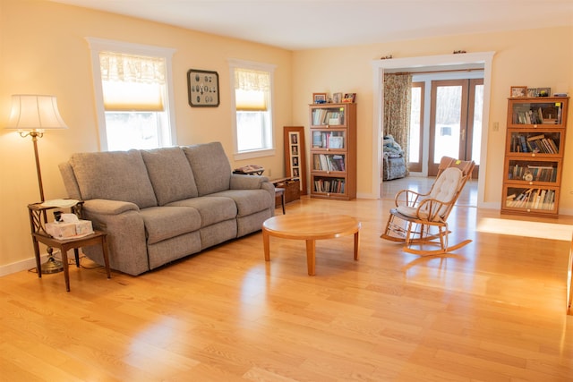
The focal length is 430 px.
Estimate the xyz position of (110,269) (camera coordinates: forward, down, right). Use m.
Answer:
(3.99, 0.74, -1.65)

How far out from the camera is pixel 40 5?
3.95 meters

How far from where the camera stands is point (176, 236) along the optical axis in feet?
13.4

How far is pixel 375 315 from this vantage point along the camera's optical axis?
2.98 m

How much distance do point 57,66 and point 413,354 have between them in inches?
158

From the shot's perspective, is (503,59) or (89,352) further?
(503,59)

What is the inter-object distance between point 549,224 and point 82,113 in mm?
5580

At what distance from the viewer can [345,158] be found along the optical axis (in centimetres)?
701

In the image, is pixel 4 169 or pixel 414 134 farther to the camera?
pixel 414 134

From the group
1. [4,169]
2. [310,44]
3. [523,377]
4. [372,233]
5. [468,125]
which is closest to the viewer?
[523,377]

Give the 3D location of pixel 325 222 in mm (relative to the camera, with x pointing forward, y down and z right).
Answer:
(4113, 303, 376)

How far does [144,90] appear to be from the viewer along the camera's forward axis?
4.98 metres

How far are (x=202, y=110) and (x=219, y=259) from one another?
2357 mm

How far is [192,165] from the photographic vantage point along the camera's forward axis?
5012mm

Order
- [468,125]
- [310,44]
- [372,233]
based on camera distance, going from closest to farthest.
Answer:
[372,233], [310,44], [468,125]

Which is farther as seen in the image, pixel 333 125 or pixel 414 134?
pixel 414 134

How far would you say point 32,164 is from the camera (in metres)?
4.01

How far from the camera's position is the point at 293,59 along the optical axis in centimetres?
750

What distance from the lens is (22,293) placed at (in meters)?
3.48

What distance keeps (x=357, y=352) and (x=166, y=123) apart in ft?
12.5

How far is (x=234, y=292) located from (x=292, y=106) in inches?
191

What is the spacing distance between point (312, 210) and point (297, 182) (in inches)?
36.3

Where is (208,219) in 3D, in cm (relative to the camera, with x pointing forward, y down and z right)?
(437, 29, -80)
